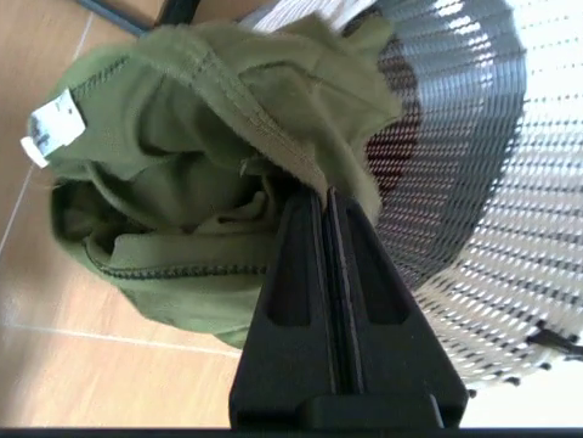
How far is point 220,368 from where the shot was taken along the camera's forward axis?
2.266ft

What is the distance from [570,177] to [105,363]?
655mm

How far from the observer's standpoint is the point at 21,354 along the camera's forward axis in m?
0.523

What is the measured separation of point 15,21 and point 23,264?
287 millimetres

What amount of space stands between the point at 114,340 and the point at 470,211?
0.526 metres

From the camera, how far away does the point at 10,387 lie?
0.525 metres

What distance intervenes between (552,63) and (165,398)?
723mm

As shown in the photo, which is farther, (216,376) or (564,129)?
(216,376)

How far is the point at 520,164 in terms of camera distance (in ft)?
1.578

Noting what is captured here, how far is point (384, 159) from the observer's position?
0.636 metres

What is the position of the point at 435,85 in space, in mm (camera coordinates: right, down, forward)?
(205, -189, 561)

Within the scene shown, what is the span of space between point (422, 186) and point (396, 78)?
166mm

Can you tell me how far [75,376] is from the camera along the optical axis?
1.855 ft

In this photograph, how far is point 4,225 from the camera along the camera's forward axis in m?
0.486

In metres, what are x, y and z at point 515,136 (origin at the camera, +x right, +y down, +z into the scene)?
(0.283, -0.104, 0.496)

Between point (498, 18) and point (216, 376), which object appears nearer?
point (498, 18)

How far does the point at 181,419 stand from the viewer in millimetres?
676

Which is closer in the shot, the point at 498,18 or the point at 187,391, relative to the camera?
the point at 498,18

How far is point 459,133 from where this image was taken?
0.551 metres

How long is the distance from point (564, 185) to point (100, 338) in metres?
0.629

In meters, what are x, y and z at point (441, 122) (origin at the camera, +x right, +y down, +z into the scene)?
(0.218, -0.140, 0.572)
